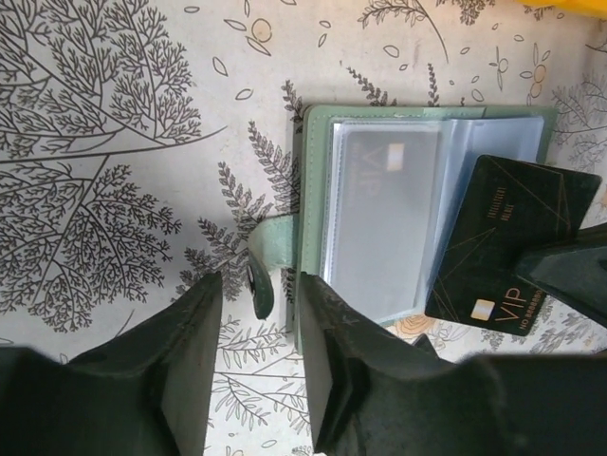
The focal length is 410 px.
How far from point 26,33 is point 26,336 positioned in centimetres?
9.0

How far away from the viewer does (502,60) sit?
205 mm

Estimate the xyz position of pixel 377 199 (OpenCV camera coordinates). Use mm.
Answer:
(31, -12, 174)

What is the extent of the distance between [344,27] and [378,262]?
0.317 feet

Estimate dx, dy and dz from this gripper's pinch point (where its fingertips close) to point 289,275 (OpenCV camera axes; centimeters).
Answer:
(0.9, -0.1, 2.2)

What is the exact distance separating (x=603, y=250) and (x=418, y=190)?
8.6 centimetres

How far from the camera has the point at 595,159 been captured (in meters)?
0.280

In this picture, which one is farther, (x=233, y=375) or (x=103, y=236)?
(x=233, y=375)

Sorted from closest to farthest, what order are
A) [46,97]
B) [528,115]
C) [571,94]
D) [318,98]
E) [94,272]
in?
[46,97], [94,272], [318,98], [528,115], [571,94]

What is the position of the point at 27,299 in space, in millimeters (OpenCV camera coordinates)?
(-86, 22, 119)

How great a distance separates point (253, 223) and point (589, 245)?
5.94 inches

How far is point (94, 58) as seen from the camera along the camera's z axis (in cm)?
11.2

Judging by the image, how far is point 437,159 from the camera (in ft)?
0.610

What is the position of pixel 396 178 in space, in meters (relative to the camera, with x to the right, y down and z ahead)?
(0.039, -0.021, 0.176)

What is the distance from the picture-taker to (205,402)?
11.1 cm

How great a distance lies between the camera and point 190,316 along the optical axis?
0.314ft

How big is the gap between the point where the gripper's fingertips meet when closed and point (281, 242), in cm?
2.1

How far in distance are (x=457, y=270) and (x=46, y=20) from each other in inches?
7.66

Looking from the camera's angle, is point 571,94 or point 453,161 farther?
point 571,94

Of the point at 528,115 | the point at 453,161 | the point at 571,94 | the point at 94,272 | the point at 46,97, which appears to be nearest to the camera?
the point at 46,97

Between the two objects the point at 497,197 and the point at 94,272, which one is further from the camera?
the point at 497,197

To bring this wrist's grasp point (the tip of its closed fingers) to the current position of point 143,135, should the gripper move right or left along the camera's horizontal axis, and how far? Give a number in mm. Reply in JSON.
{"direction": "left", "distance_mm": 35}

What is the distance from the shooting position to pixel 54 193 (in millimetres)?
115

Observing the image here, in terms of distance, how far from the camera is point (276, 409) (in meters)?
0.190

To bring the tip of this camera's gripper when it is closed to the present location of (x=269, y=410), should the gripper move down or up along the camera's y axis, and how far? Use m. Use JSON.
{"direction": "down", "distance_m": 0.065}

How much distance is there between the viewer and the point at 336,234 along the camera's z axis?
168 mm

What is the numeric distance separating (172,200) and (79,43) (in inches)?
2.10
